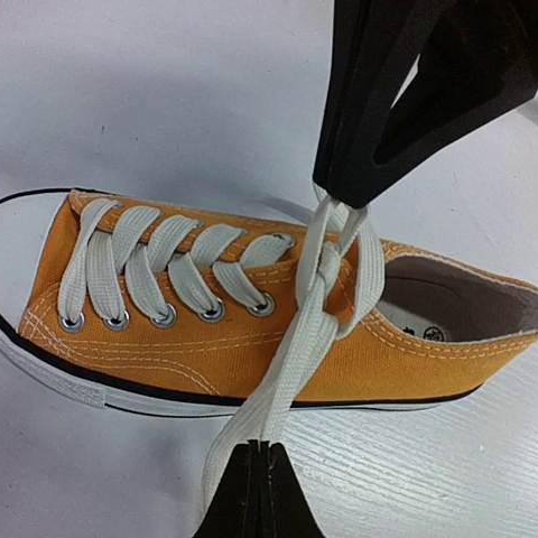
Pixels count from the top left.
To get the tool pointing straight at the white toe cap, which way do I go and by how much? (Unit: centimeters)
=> 9.8 cm to the left, 4.2 cm up
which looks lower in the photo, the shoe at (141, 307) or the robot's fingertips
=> the robot's fingertips
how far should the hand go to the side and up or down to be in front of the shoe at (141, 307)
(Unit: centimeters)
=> 4.1 cm to the left, 2.0 cm up
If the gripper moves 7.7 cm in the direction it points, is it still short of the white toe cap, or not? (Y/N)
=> N
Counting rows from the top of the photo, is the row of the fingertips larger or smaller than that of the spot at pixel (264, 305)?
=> larger
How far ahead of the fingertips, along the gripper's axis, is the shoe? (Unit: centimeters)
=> roughly 4.2 cm
